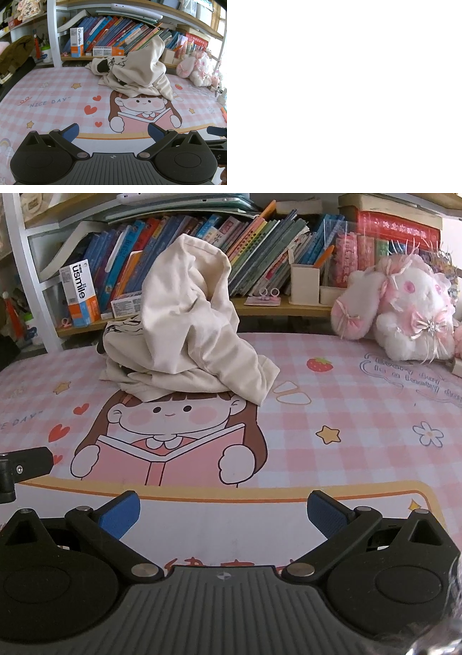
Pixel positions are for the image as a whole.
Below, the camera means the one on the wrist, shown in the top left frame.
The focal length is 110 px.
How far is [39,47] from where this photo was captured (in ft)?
1.40

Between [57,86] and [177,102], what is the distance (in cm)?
41.5

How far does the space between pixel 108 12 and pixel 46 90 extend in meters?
0.40

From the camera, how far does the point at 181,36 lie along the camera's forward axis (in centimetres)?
41.4

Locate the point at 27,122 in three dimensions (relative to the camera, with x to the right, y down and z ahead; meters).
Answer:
(-0.230, 0.075, 0.207)

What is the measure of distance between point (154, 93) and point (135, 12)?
0.33 meters

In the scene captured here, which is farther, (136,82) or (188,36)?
(188,36)

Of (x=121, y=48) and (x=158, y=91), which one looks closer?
(x=158, y=91)

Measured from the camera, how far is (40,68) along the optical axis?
1.566 feet

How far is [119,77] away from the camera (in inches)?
12.13

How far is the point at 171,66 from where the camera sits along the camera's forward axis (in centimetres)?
47.0

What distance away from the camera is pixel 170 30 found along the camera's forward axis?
1.491ft

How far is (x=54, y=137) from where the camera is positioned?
0.240 ft

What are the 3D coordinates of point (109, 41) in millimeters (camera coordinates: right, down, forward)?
(-13, -257, 469)

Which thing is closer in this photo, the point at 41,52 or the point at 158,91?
the point at 158,91

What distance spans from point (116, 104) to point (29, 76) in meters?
0.45

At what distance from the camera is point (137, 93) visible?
0.32 meters
